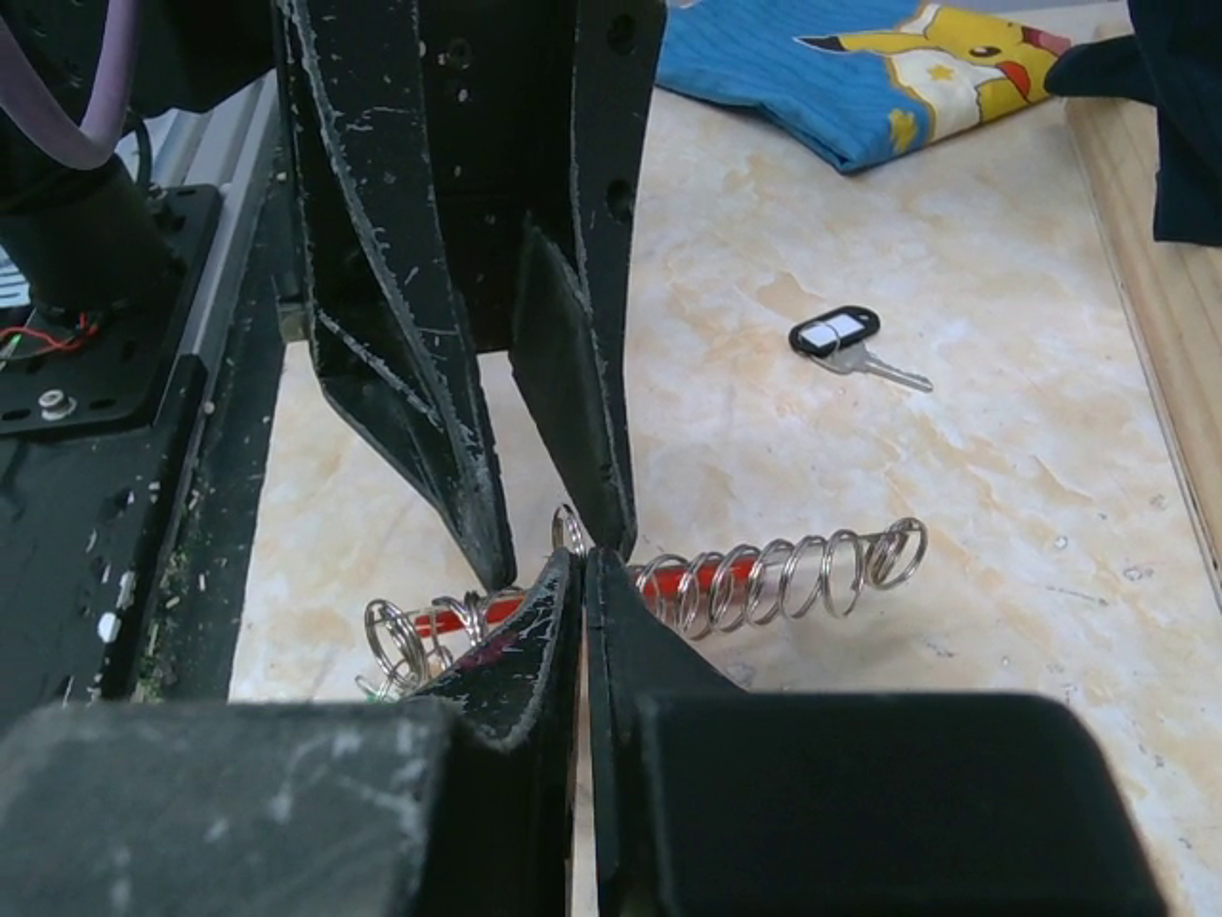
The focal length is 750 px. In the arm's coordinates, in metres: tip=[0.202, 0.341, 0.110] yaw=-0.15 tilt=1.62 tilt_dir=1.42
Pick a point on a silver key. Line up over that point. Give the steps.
Silver key: pixel (854, 358)
Spot straight below the gripper: (600, 761)
Gap right in the image ≈ 0.113 m
Gap up in the image ≈ 0.176 m
Image right, in the arm's axes = (cos(yaw), sin(yaw)) = (cos(-0.15), sin(-0.15)) = (0.989, -0.149)
Image up, in the arm's axes = (-sin(yaw), cos(yaw)) = (0.149, 0.989)
Move = gap right * image right + gap up * image up = 0.113 * (0.989, -0.149) + 0.176 * (0.149, 0.989) = (0.138, 0.157) m
Goal = tip + move = (0.202, 0.341) + (0.138, 0.157) = (0.340, 0.498) m
Length of the move = sqrt(0.138^2 + 0.157^2) = 0.209 m
Lined up before the move (within 0.02 m)? 0.209 >= 0.02, so no
